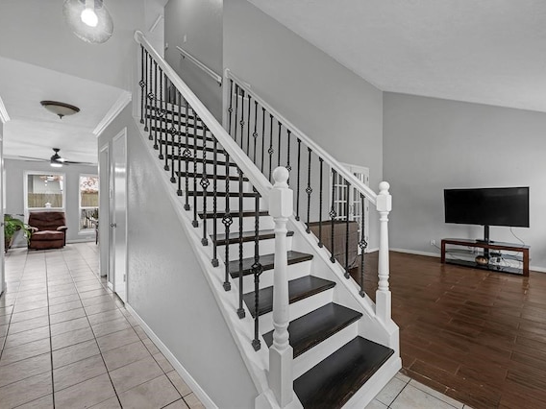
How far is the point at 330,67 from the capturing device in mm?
5036

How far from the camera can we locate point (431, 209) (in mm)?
5945

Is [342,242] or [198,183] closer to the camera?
[198,183]

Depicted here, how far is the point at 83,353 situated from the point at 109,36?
255cm

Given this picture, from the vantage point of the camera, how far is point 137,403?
1.72 meters

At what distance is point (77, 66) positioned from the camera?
2626 millimetres

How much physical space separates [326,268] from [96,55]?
3.08 metres

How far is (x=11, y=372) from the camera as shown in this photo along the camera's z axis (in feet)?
6.58

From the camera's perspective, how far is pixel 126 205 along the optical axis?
3100mm

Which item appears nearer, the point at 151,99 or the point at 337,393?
the point at 337,393

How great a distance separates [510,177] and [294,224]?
4.92 m

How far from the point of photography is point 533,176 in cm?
480

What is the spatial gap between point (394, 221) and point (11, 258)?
8767 millimetres

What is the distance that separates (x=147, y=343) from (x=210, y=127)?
2.05 m

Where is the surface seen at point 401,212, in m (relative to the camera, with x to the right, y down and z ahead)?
(3.00, 0.19, 6.35)

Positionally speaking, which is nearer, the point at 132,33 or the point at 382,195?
the point at 382,195

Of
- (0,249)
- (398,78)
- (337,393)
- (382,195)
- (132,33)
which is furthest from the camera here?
(398,78)

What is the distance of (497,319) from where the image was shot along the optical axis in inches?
113

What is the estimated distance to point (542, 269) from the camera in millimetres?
4767

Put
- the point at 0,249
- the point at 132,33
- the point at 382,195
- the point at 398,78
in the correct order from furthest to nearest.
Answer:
the point at 398,78 > the point at 0,249 > the point at 132,33 > the point at 382,195

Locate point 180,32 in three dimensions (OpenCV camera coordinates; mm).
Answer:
(-1526, -2833, 4421)

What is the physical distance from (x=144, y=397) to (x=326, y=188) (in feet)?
13.0

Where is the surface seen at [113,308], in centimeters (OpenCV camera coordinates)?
(-190, 125, 321)
